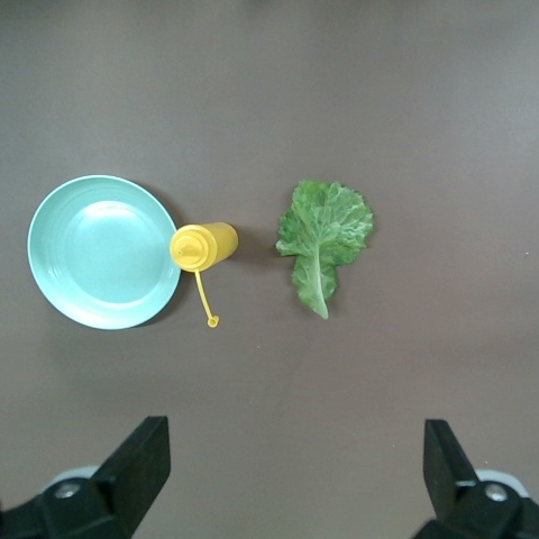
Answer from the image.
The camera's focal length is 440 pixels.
| finger-to-green lettuce leaf gap | 15.8 inches |
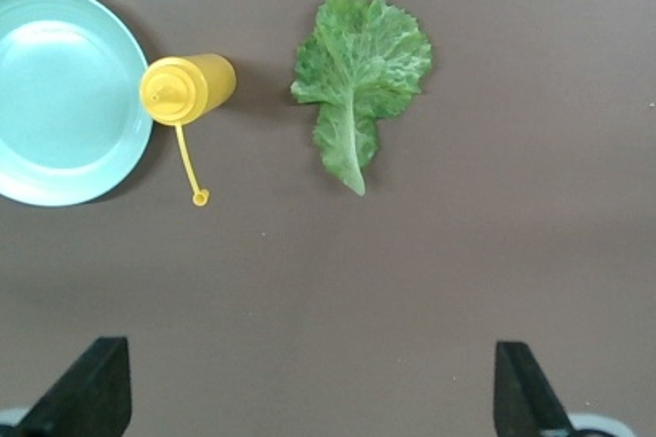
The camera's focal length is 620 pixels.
| finger-to-lettuce leaf gap | 15.6 inches |
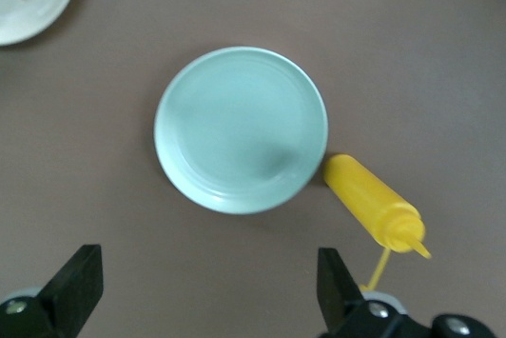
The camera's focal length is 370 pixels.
| finger-to-yellow squeeze bottle at (370, 197) gap | 9.9 inches |
